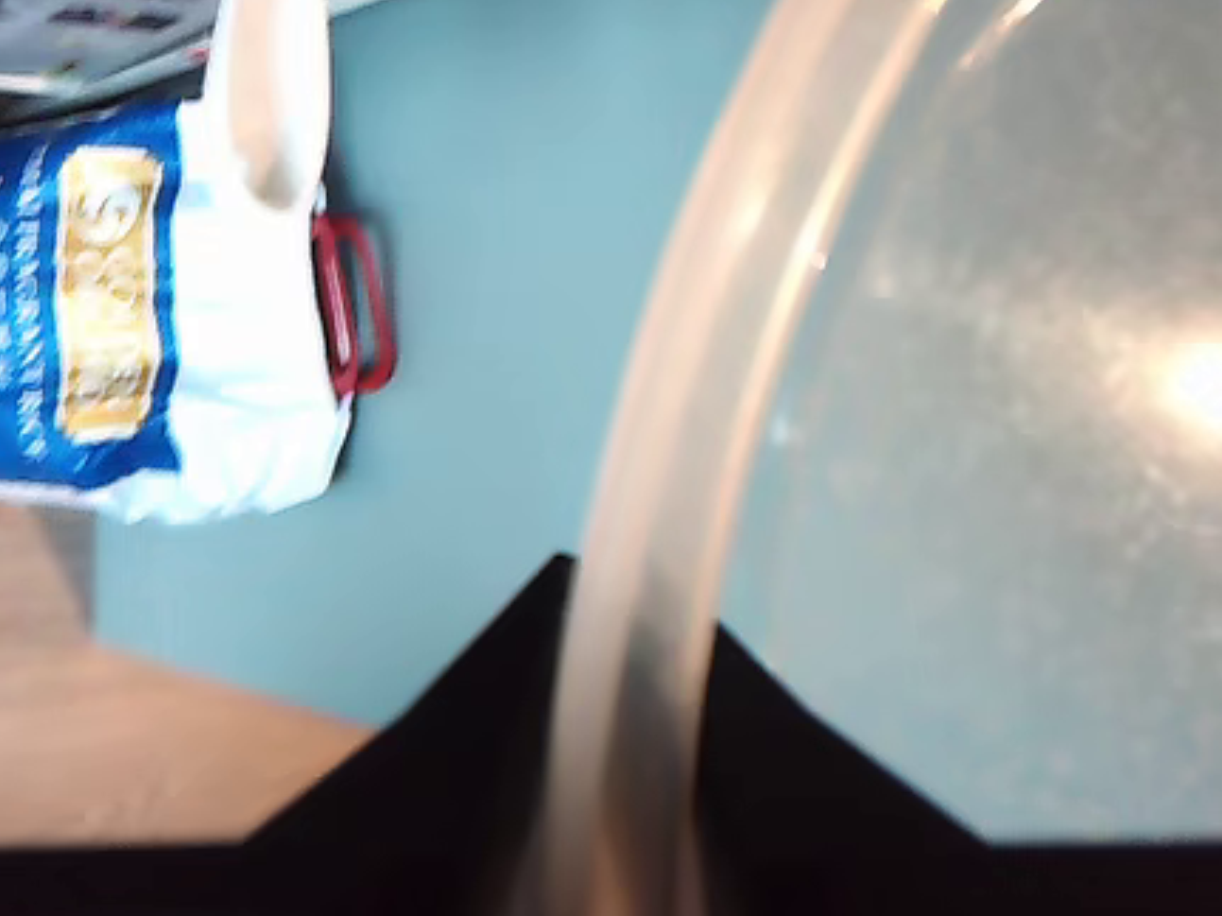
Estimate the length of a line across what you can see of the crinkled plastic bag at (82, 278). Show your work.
Actual size ≈ 23.2 cm
Edge pixels: (68, 123), (105, 512)
Size in the image = √((105 - 68)² + (512 - 123)²) = 391 px
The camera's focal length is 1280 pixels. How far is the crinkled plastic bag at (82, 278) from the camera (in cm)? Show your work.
Distance from the camera = focal length × actual size / size in the image = 1280 × 23.2 / 391 = 75.9 cm
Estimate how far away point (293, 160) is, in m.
0.358
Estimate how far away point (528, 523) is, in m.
0.611
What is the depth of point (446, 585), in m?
0.660
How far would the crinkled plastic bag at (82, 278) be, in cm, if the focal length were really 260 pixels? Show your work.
Distance from the camera = focal length × actual size / size in the image = 260 × 23.2 / 391 = 15.4 cm
